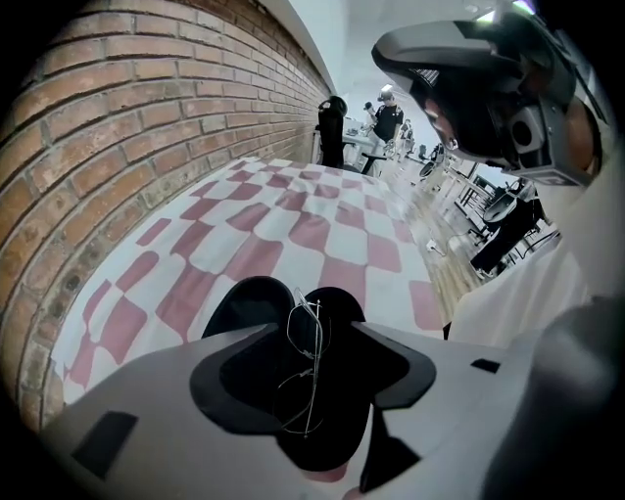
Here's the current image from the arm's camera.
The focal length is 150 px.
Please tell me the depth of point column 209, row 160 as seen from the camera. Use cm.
Looks like 37.5 cm.
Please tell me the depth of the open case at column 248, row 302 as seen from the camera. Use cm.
Looks like 13.6 cm.
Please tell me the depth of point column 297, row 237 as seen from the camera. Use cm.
Looks like 24.1 cm.
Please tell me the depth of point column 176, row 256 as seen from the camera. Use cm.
Looks like 18.3 cm.
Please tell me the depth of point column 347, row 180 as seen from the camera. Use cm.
Looks like 44.1 cm.
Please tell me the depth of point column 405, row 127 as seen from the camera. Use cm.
Looks like 359.8 cm.
